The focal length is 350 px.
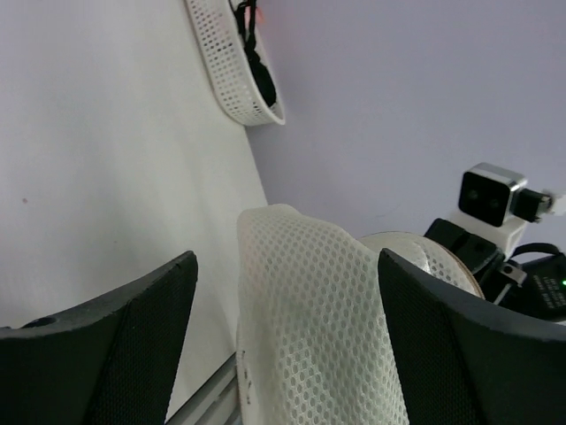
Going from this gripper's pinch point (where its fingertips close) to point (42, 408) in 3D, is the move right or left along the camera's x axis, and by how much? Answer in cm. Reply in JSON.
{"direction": "left", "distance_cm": 4.2}

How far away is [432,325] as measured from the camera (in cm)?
9.2

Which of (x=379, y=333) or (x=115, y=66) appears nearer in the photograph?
(x=379, y=333)

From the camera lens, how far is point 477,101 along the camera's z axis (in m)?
0.728

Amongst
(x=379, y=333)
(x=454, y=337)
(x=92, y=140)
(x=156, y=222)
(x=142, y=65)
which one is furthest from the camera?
(x=142, y=65)

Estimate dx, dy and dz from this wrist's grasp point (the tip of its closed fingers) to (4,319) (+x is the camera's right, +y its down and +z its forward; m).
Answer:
(-0.171, 0.046, 0.060)

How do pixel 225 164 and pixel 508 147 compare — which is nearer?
pixel 225 164

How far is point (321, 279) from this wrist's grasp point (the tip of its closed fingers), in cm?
3.9

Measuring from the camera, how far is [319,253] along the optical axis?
0.183m

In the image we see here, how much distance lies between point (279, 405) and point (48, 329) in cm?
12.1

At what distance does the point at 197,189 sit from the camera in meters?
0.495

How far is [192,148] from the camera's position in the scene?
1.691 ft

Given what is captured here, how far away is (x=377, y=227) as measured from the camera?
0.801 meters

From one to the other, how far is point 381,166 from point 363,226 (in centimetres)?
14.4

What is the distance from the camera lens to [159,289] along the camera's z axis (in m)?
0.107

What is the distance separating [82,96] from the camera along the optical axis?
33.0 cm

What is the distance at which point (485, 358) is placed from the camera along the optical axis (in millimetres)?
67

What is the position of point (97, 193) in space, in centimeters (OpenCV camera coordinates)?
(-17.2, -1.9, 31.1)

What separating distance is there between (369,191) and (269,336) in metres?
0.671

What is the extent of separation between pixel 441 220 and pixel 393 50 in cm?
61.6

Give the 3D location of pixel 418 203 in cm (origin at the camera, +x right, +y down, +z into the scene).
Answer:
(29.2, -2.4, 77.3)

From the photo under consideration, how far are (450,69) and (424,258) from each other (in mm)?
692

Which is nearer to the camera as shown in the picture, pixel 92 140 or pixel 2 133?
pixel 2 133

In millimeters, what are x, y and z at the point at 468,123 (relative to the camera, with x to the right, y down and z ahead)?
(386, -193, 735)

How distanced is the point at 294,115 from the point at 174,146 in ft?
1.426

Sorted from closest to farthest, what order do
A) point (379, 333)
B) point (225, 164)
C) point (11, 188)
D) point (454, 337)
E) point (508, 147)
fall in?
1. point (454, 337)
2. point (379, 333)
3. point (11, 188)
4. point (225, 164)
5. point (508, 147)

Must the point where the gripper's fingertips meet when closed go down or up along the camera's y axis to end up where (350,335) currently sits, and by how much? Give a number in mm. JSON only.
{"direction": "down", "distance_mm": 41}
